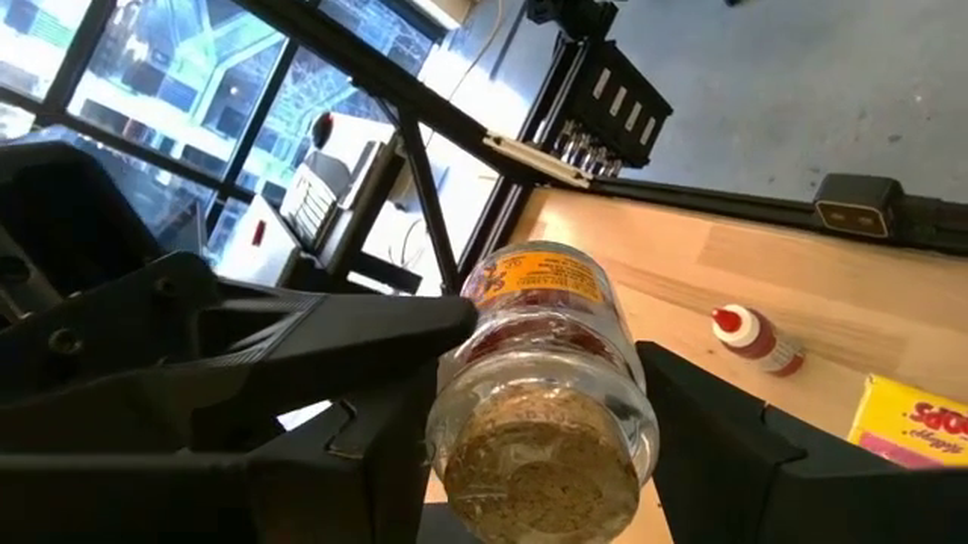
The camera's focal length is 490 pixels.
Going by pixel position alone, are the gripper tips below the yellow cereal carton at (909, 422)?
no

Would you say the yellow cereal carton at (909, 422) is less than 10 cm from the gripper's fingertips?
no

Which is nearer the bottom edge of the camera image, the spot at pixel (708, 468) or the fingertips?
the spot at pixel (708, 468)

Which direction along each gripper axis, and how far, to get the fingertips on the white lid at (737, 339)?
right: 16.3 cm; down: 10.2 cm; forward: 20.9 cm

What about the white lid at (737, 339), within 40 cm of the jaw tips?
yes

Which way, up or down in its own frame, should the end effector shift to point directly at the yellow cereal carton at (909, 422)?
down

